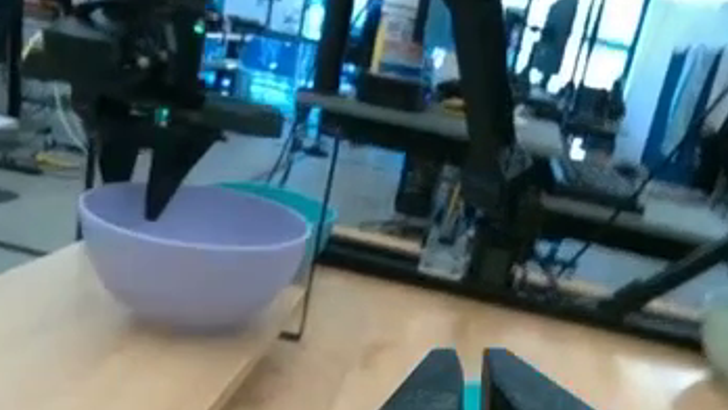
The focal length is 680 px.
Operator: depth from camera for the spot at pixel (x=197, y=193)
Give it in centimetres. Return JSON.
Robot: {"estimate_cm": 53.2}
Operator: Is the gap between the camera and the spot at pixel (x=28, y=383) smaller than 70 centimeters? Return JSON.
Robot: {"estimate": true}
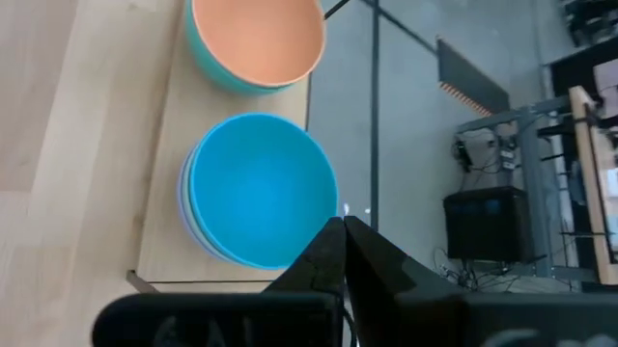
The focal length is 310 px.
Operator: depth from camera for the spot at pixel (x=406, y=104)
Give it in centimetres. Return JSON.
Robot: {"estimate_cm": 217.0}
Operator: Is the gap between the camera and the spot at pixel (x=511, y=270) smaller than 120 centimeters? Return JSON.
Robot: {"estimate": false}
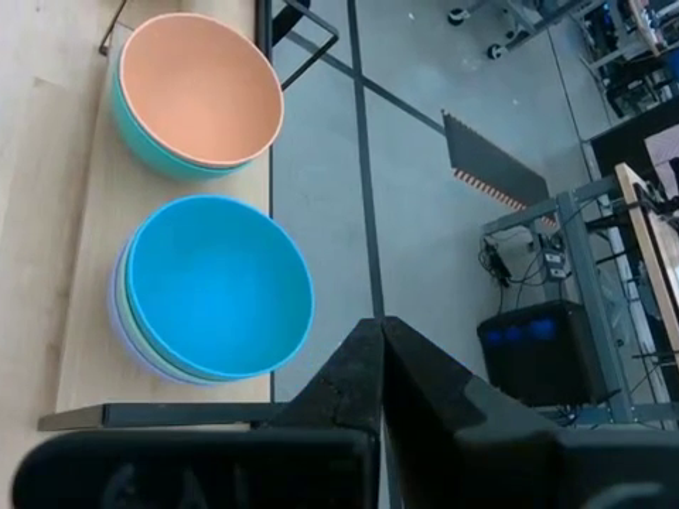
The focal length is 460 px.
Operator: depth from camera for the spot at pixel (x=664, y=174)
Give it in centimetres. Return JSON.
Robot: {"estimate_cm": 251.9}
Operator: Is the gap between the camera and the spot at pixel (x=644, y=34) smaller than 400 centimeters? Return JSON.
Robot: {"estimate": false}
